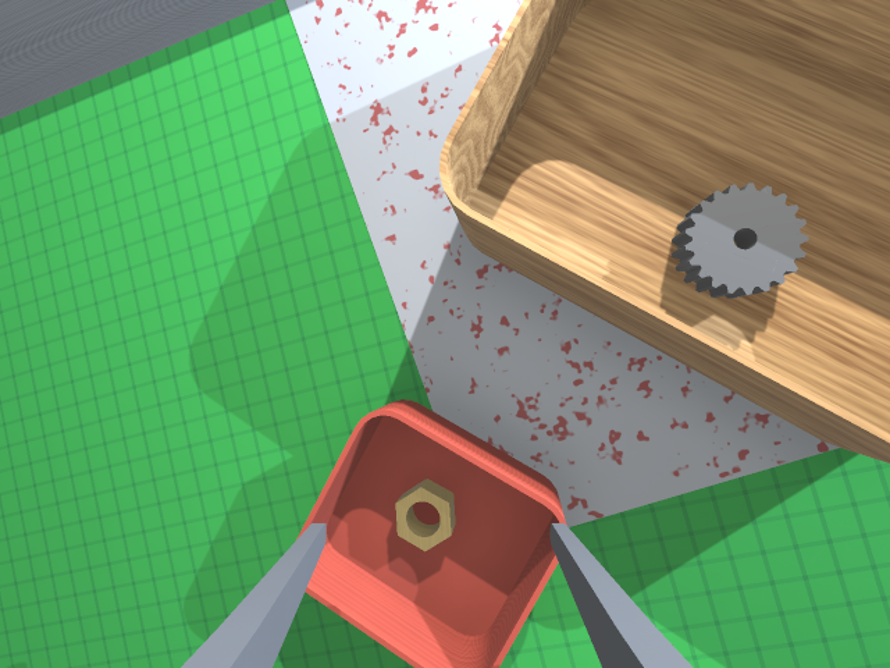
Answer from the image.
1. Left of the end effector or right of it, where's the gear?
right
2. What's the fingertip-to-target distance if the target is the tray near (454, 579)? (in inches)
4.7 inches
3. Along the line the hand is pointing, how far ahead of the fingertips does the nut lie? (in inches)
3.5 inches
